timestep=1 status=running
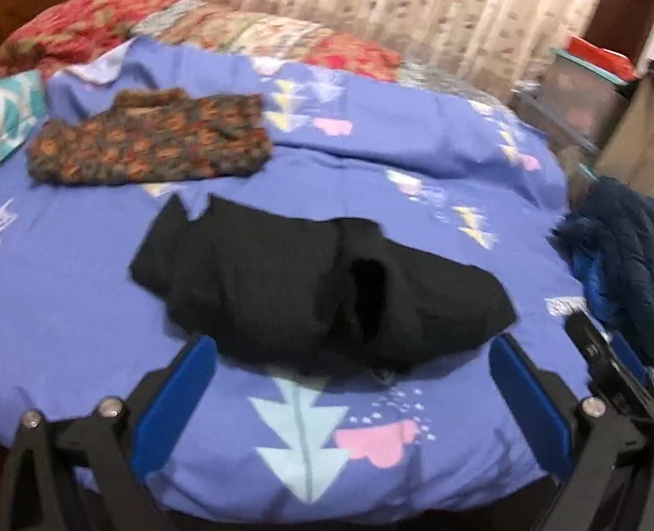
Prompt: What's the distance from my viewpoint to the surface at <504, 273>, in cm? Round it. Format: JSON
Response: {"estimate_cm": 55}

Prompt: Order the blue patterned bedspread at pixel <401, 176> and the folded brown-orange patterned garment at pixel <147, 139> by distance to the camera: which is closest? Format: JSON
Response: {"estimate": "folded brown-orange patterned garment"}

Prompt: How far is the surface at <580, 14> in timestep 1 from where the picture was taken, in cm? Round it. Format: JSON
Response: {"estimate_cm": 91}

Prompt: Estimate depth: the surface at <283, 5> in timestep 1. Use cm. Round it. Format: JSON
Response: {"estimate_cm": 101}

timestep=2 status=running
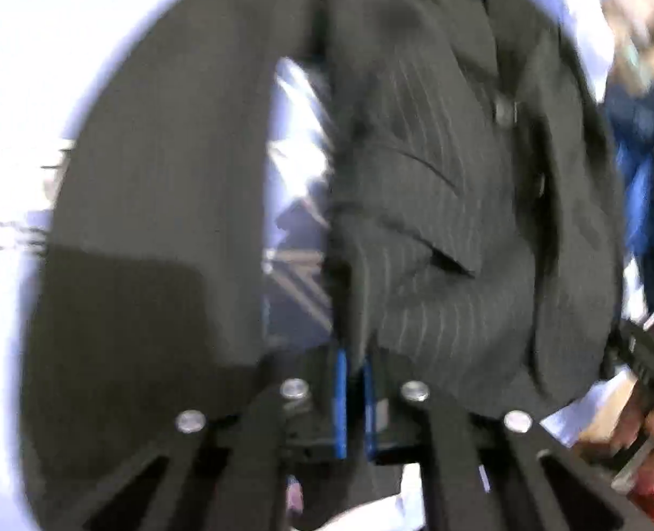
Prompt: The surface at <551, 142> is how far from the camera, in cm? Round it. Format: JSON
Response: {"estimate_cm": 20}

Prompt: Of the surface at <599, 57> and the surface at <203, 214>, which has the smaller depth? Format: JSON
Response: {"estimate": "surface at <203, 214>"}

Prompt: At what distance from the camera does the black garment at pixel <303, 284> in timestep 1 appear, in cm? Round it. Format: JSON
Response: {"estimate_cm": 31}

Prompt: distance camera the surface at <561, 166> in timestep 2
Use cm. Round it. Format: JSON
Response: {"estimate_cm": 21}

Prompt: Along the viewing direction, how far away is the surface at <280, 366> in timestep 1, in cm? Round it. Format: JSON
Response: {"estimate_cm": 33}

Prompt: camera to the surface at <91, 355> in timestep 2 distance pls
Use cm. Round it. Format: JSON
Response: {"estimate_cm": 10}

